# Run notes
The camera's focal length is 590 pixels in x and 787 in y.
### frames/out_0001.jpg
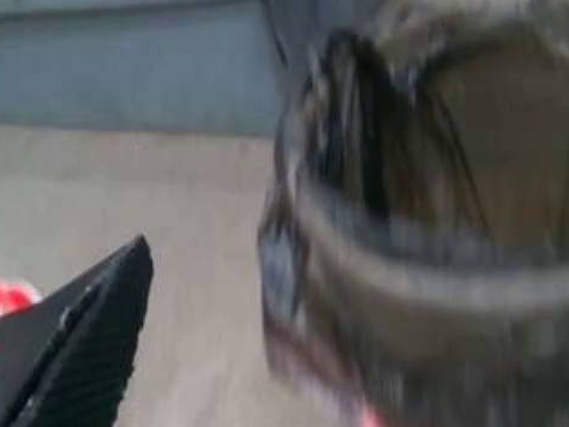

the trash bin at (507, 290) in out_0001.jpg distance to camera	0.245 m
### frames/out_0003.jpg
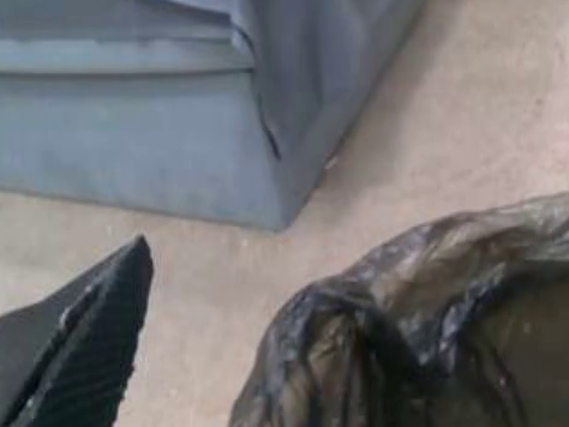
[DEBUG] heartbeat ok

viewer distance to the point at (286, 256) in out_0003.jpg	0.742 m
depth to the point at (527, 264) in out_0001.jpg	0.245 m
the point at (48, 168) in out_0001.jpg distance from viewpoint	1.097 m
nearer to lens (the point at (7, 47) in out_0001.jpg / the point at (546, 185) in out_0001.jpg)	the point at (546, 185) in out_0001.jpg
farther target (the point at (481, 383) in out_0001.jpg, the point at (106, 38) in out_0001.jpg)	the point at (106, 38) in out_0001.jpg
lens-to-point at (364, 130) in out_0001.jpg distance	0.402 m
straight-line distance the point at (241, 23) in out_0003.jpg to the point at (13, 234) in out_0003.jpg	0.554 m
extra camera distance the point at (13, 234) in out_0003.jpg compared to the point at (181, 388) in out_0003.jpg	0.323 m
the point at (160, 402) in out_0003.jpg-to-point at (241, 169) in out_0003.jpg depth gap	0.139 m
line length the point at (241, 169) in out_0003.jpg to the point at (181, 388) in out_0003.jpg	0.230 m
